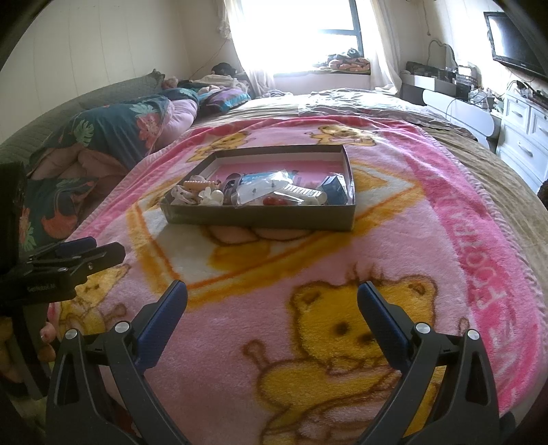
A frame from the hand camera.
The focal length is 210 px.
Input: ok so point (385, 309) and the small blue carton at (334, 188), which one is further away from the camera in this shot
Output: Farther: the small blue carton at (334, 188)
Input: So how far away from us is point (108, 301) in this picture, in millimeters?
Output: It's about 206 mm away.
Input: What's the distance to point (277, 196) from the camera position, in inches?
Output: 10.7 in from the camera.
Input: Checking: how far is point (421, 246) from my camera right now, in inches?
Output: 8.4 in.
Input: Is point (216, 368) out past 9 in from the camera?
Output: No
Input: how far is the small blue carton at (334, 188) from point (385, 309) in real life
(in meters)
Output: Around 0.209 m.
